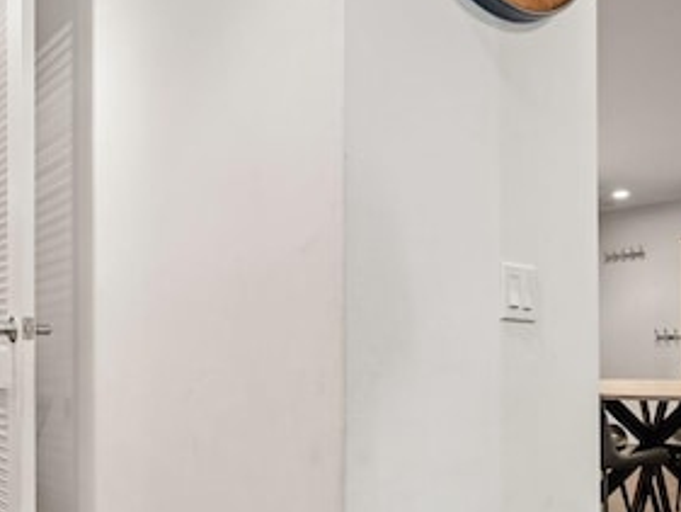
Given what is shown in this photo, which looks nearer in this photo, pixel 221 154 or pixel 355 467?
pixel 355 467

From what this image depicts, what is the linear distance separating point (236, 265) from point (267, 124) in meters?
0.27

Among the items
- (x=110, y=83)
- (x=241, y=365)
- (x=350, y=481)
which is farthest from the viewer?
(x=110, y=83)

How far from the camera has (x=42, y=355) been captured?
227 centimetres

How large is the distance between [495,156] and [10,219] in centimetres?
125

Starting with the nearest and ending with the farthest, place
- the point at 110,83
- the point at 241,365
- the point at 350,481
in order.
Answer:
the point at 350,481 < the point at 241,365 < the point at 110,83

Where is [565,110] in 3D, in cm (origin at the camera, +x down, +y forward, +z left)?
(-31, 161, -50)

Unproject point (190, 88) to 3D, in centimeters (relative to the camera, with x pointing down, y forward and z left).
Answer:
(-35, 162, 32)

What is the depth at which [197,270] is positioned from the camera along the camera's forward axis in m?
1.54

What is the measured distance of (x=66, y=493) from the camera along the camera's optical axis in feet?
6.79

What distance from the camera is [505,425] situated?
139 cm

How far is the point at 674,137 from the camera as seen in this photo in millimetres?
4713

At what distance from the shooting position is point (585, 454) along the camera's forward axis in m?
1.58

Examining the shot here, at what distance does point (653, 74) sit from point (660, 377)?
3620mm

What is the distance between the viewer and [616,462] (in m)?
2.84

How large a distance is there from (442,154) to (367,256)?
0.27 metres

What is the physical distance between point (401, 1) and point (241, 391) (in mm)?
760

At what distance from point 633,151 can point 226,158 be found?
4280mm

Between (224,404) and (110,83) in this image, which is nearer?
(224,404)

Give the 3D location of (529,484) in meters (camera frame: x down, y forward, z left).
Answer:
(0.47, 1.43, -0.39)

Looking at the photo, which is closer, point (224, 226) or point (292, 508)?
point (292, 508)

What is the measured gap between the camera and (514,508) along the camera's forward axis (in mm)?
1395

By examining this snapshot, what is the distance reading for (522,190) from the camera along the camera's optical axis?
148 centimetres
